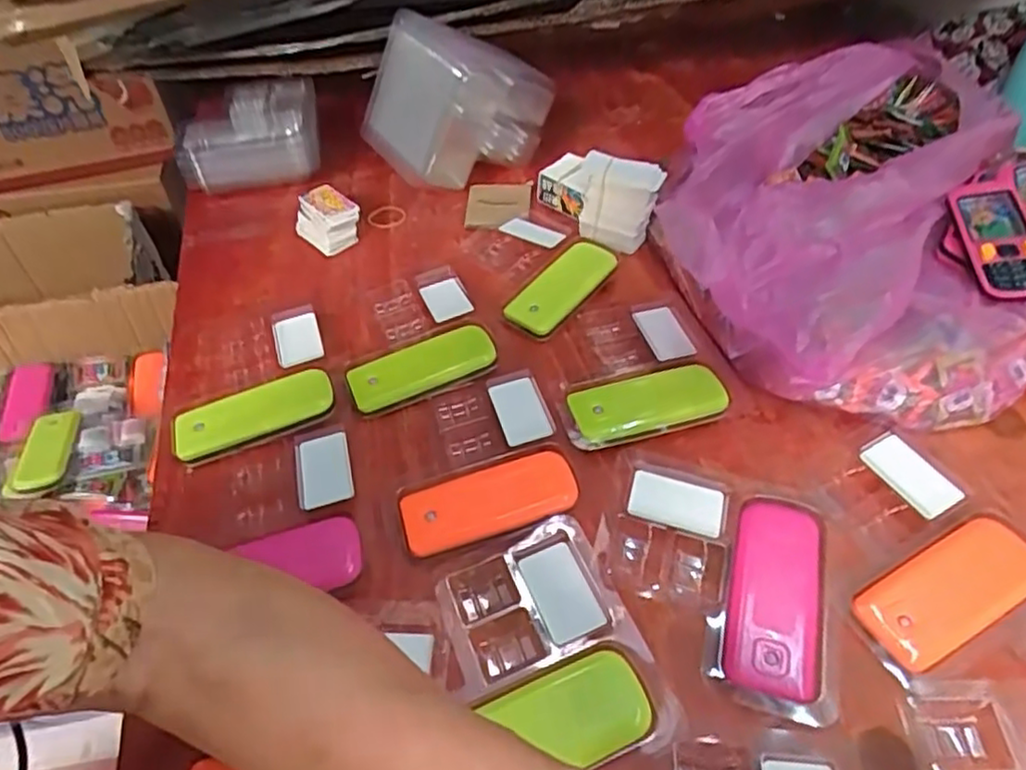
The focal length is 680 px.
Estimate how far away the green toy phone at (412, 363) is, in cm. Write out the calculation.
Edges: (352, 394), (492, 340)
Actual size across the line of sight ≈ 10.7 cm
Apparent size = √((492 - 352)² + (394 - 340)²) = 150 px
Distance from the camera = focal length · actual size / apparent size = 680 · 10.7 / 150 = 48.5 cm
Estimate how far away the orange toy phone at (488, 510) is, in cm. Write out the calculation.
Edges: (403, 529), (573, 473)
Actual size across the line of sight ≈ 10.7 cm
Apparent size = √((573 - 403)² + (529 - 473)²) = 179 px
Distance from the camera = focal length · actual size / apparent size = 680 · 10.7 / 179 = 40.6 cm
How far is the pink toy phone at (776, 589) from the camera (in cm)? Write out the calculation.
Edges: (774, 500), (769, 695)
Actual size across the line of sight ≈ 10.3 cm
Apparent size = √((774 - 769)² + (695 - 500)²) = 195 px
Distance from the camera = focal length · actual size / apparent size = 680 · 10.3 / 195 = 35.9 cm
